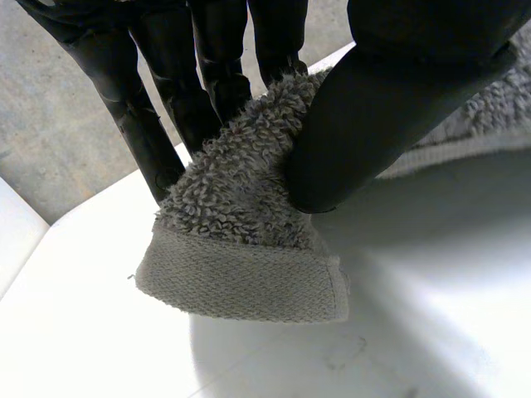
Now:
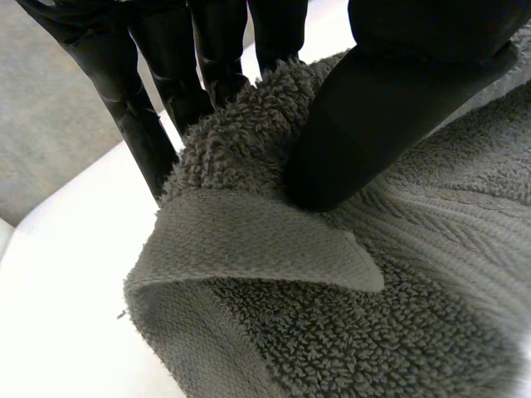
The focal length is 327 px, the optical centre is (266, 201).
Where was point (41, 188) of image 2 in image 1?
[79, 192]
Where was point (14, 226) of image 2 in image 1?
[50, 225]
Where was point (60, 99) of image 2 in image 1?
[108, 114]
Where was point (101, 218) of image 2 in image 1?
[123, 225]
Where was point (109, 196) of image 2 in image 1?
[135, 205]
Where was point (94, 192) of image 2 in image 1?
[123, 201]
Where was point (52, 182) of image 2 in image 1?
[90, 187]
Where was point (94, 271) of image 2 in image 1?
[106, 273]
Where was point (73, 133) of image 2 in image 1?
[114, 145]
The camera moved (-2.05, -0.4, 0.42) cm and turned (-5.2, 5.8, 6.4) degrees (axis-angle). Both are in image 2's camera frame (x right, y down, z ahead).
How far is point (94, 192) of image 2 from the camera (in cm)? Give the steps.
In image 1: (123, 201)
Lens distortion: small
With the camera's turn undone = (123, 201) rotated by (5.2, -5.8, -6.4) degrees = (81, 189)
Parallax in x = 81 - 94 = -13 px
Pixels from centre = 81 - 266 = -185 px
Depth = (focal length * move right - pixels from centre * move ahead) / parallax = (327 * (-2.05) - (-185) * 0.42) / (-13) = (-670.35 - (-77.7)) / (-13) = -592.65 / (-13) = 45.6 cm
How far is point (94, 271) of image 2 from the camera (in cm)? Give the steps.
In image 1: (106, 273)
Lens distortion: small
With the camera's turn undone = (106, 273) rotated by (5.2, -5.8, -6.4) degrees = (74, 265)
Parallax in x = 74 - 94 = -20 px
Pixels from centre = 74 - 266 = -192 px
Depth = (focal length * move right - pixels from centre * move ahead) / parallax = (327 * (-2.05) - (-192) * 0.42) / (-20) = (-670.35 - (-80.64)) / (-20) = -589.71 / (-20) = 29.5 cm
